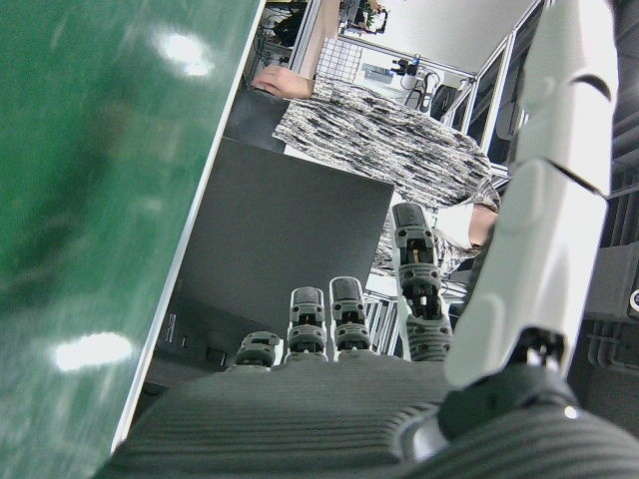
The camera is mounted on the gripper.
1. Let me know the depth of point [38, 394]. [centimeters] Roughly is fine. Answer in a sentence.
The distance between the lens and point [38, 394] is 12 cm.
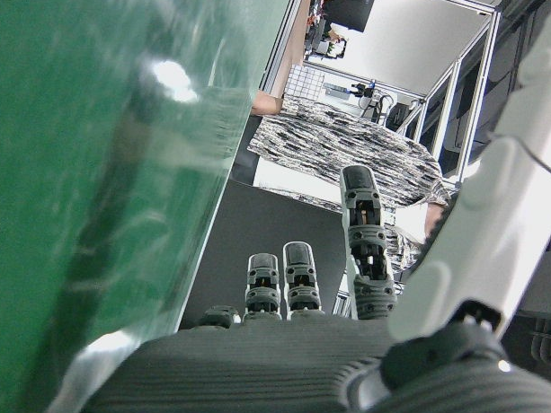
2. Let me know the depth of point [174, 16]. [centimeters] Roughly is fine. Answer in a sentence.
The distance between the lens and point [174, 16] is 9 cm.
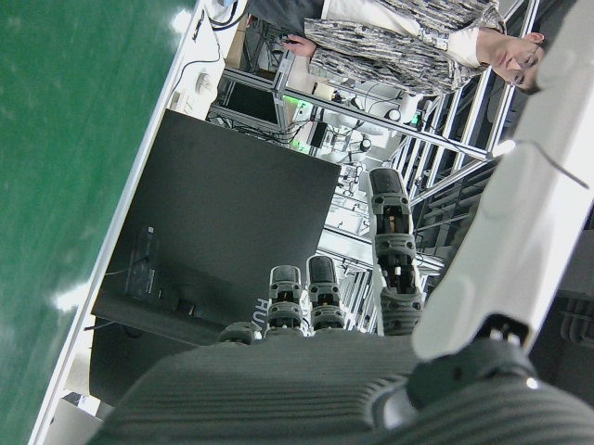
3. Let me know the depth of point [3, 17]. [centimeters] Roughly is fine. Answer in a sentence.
The distance between the lens and point [3, 17] is 13 cm.
